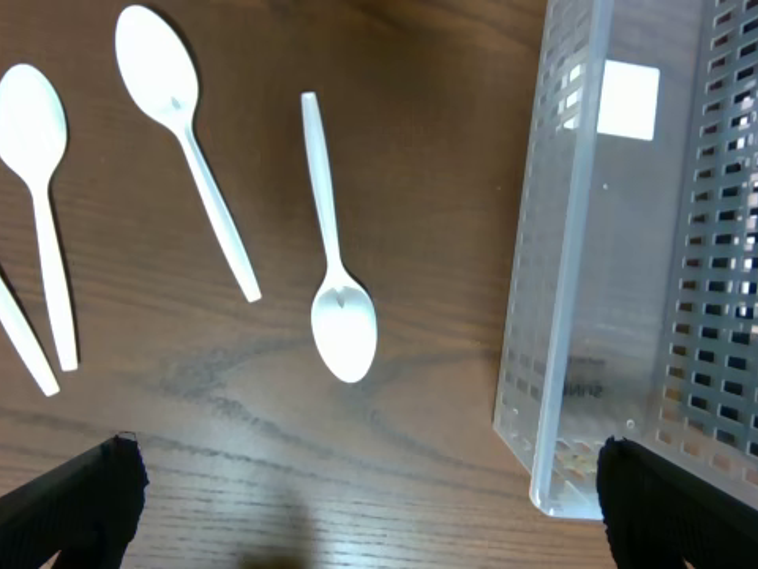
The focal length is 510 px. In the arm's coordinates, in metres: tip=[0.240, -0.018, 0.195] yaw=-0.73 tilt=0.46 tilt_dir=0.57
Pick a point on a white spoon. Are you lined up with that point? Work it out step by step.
White spoon: pixel (346, 334)
Going straight down, the gripper lands at: (317, 339)
Error right in the picture ≈ 0.016 m
Error up in the picture ≈ 0.003 m
Picture right, in the arm's axes = (cos(yaw), sin(yaw)) = (cos(-0.73), sin(-0.73)) = (0.745, -0.667)
Picture up, in the arm's axes = (-sin(yaw), cos(yaw)) = (0.667, 0.745)
Move = error right × picture right + error up × picture up = 0.016 × (0.745, -0.667) + 0.003 × (0.667, 0.745) = (0.014, -0.008) m
Goal = tip + move = (0.240, -0.018) + (0.014, -0.008) = (0.254, -0.026) m
Distance to move = √(0.014² + (-0.008)²) = 0.016 m
Lined up (within 0.02 m)? 0.016 < 0.02, so yes
